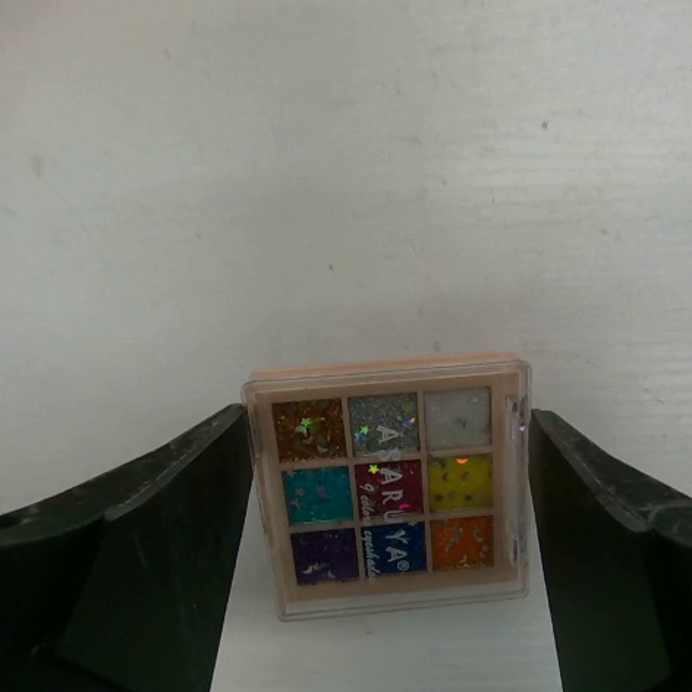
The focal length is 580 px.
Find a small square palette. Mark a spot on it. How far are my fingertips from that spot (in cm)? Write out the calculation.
Where the fingertips would meet: pixel (392, 422), depth ≈ 14.9 cm
Small square palette: pixel (392, 472), depth ≈ 14.6 cm
Ahead = object depth − fingertip depth = 14.6 − 14.9 = -0.3 cm
Right of the fingertips ≈ 0.0 cm
Down from the fingertips ≈ 1.2 cm
Total distance = √(ahead² + right² + down²) = √((-0.3)² + 0.0² + 1.2²) = 1.2 cm
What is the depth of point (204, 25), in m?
0.165
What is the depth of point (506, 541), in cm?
15.9
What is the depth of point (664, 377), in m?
0.168
